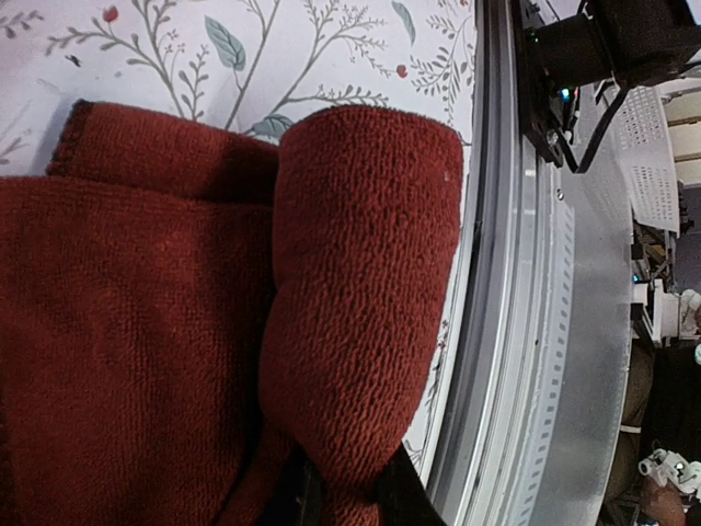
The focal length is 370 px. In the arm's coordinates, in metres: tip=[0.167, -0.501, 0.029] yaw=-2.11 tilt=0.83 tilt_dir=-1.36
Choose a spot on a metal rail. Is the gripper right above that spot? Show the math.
Metal rail: at (527, 329)
Going straight down, the gripper lands at: (295, 418)
Gap right in the picture ≈ 0.172 m
Gap up in the picture ≈ 0.014 m
Picture right, in the arm's axes = (cos(yaw), sin(yaw)) = (cos(-2.11), sin(-2.11)) = (-0.513, -0.858)
Picture up, in the arm's axes = (-sin(yaw), cos(yaw)) = (0.858, -0.513)
Move = gap right * picture right + gap up * picture up = 0.172 * (-0.513, -0.858) + 0.014 * (0.858, -0.513) = (-0.076, -0.155) m
Goal = tip + move = (0.167, -0.501) + (-0.076, -0.155) = (0.091, -0.656) m
Length of the move = sqrt((-0.076)^2 + (-0.155)^2) = 0.173 m
Lined up (within 0.02 m)? 0.173 >= 0.02, so no
